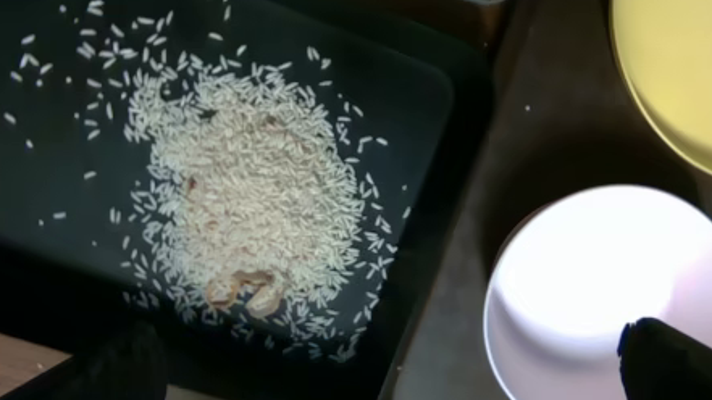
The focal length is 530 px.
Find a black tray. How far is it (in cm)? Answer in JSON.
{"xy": [28, 289], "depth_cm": 25.6}
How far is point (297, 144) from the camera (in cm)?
26.1
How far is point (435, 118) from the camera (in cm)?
26.8
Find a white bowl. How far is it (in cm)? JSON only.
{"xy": [617, 257], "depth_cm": 27.8}
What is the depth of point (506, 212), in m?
0.28
